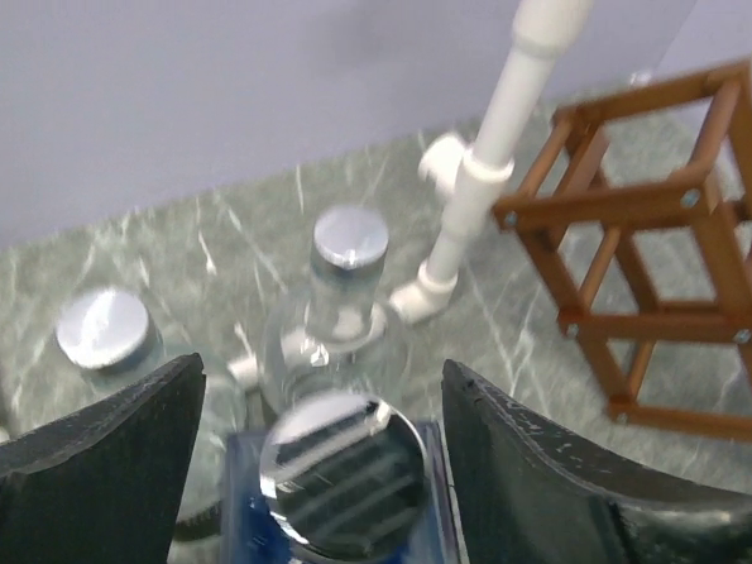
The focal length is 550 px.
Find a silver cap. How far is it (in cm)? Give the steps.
Pixel: (351, 228)
Endpoints: (314, 237), (387, 246)
Size in the image = √((387 - 314)² + (246 - 237)²) = 74 px
Actual size ≈ 3.1 cm
Distance = focal length · actual size / size in the image = 550 · 3.1 / 74 = 23.0 cm
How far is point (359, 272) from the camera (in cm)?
23.2
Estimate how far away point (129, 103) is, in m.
0.45
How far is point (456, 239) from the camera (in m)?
0.40
